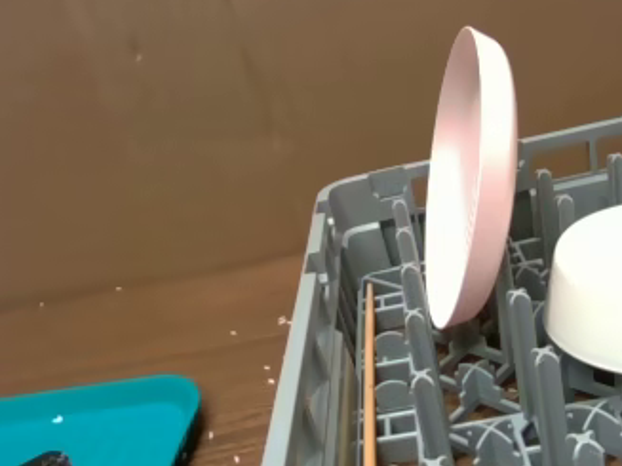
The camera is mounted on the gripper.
- How far is point 181,246 from me, looking through this camera? I need it in millimeters.
- 673 mm
- At what distance from the camera does point 96,31 appear? I need it in millimeters.
- 590 mm
- Point 508,371 is how far from the camera? I need it in millimeters.
- 356 mm
- Which of point 556,234 and point 615,92 is the camera farther from?
- point 615,92
- In this photo, does point 497,101 lie less than 400 mm from the point the shot was taken from?
- yep
- distance from camera to point 31,14? I need it in millimeters.
- 594 mm
- How far does point 508,371 sit from point 497,101? I need it in millimeters.
- 160 mm
